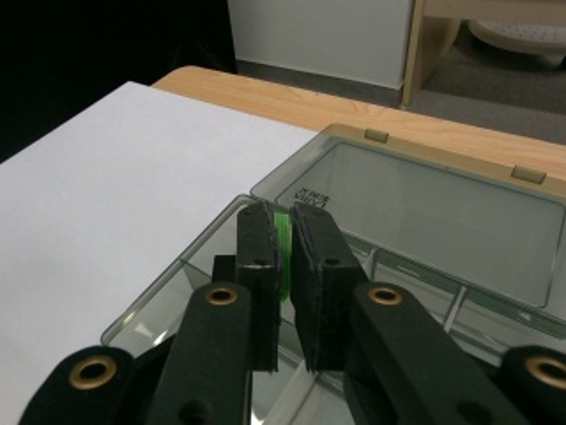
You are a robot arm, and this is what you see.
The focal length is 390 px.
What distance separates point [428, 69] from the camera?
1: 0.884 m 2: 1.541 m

2

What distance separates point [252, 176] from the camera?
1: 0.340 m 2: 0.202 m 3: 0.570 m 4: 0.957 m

1

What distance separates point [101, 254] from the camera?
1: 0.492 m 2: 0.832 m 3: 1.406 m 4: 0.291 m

4

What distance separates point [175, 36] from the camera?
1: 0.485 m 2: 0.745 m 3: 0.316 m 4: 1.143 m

4

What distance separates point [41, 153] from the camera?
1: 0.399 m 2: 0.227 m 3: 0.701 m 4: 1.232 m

1

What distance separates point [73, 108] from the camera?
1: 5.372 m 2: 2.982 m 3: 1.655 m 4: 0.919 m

4

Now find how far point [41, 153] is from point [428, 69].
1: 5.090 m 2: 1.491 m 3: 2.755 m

2

